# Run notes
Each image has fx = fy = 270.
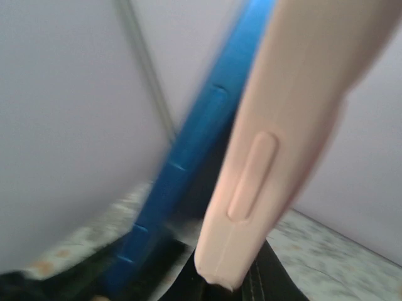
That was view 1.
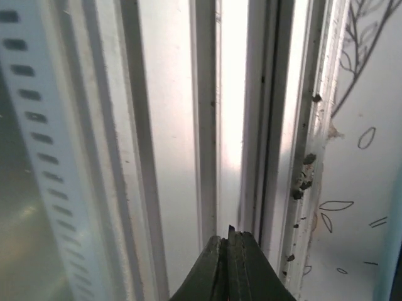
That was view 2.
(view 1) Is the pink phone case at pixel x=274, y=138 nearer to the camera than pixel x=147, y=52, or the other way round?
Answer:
the pink phone case at pixel x=274, y=138
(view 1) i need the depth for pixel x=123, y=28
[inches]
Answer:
roughly 24.7 inches
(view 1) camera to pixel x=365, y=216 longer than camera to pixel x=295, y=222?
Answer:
nope
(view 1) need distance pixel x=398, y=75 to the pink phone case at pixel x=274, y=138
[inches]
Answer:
roughly 12.9 inches
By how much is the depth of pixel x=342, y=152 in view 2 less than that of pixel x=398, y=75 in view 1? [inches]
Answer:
7.9 inches
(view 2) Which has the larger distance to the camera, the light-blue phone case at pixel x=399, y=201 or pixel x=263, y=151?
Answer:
pixel x=263, y=151
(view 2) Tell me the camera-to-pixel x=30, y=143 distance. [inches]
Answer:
roughly 6.2 inches
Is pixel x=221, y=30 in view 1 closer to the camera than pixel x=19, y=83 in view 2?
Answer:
nope
